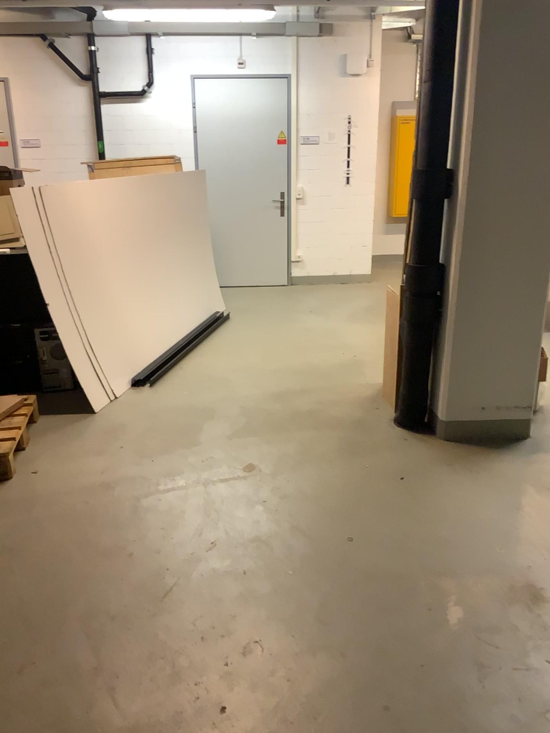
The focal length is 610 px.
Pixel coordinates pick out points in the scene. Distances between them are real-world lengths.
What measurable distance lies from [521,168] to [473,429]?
1373 millimetres

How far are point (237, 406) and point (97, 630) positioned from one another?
1930mm

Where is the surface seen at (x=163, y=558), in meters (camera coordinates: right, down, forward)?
(-0.44, 0.79, 2.42)

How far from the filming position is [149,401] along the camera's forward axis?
3.97 meters

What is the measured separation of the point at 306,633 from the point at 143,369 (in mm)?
2774

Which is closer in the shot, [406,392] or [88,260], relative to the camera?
[406,392]

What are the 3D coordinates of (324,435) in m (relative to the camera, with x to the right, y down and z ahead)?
(0.28, 0.44, 3.46)

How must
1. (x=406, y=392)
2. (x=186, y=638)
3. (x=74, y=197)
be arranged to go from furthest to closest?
1. (x=74, y=197)
2. (x=406, y=392)
3. (x=186, y=638)

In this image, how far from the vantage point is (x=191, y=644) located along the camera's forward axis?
6.53 feet

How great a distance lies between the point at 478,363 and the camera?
128 inches

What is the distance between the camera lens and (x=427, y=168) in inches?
116

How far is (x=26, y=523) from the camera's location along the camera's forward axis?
2646mm

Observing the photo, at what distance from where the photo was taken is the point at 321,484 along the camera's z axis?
2.94 meters

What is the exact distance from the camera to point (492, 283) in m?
3.11

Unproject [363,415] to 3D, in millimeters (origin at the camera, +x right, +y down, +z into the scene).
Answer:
(550, 347, 3732)

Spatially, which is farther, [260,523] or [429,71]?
[429,71]

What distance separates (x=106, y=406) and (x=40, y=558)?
1.54 meters

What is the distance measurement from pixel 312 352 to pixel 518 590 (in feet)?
9.46

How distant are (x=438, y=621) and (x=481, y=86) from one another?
7.58 ft

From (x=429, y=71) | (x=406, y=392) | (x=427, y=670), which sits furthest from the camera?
(x=406, y=392)

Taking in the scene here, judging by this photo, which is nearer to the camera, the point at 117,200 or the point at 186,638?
the point at 186,638

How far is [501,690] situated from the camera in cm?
180

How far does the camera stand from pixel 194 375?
4.42 meters
